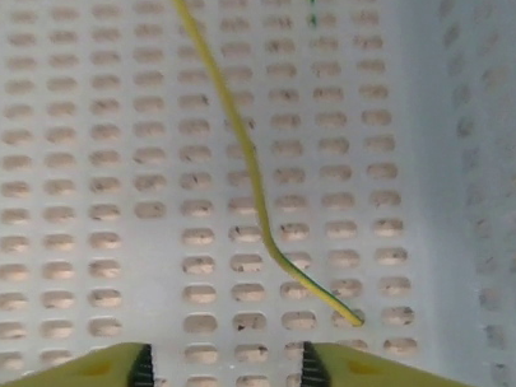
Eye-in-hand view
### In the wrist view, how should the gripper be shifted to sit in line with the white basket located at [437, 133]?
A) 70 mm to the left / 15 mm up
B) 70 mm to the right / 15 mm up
B

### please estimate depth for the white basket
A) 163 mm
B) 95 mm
A

